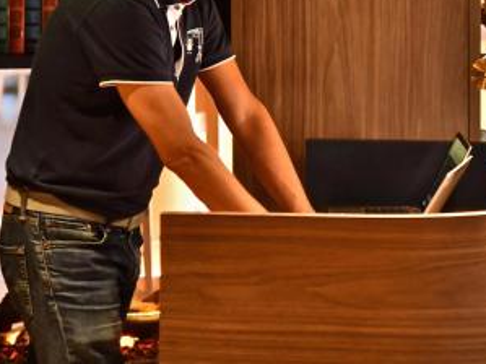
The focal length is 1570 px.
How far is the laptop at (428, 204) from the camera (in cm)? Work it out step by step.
Edge pixels: (329, 211), (462, 135)
Actual size ≈ 34.5 cm
Size in the image = √((462 - 329)² + (211 - 135)²) = 153 px
Depth = focal length · actual size / size in the image = 1570 · 34.5 / 153 = 354.0 cm
